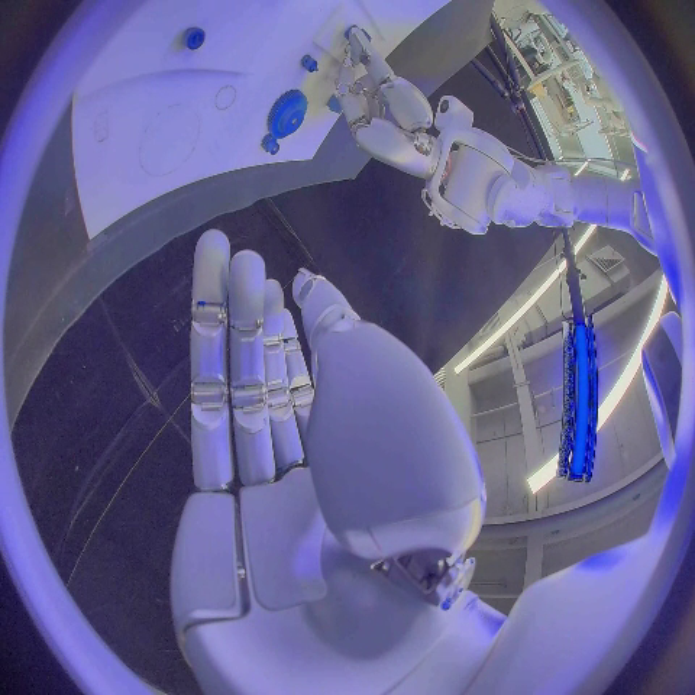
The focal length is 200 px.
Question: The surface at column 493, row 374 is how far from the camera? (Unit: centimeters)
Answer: 214.6 centimeters

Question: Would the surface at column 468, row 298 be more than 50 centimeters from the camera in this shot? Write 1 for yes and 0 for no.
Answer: 1

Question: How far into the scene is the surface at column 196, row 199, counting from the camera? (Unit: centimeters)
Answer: 18.5 centimeters

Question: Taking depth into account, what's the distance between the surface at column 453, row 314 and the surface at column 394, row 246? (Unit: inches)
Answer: 19.9 inches

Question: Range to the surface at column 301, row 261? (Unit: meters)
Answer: 0.970 meters

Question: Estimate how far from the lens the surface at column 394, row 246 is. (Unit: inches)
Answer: 37.0 inches

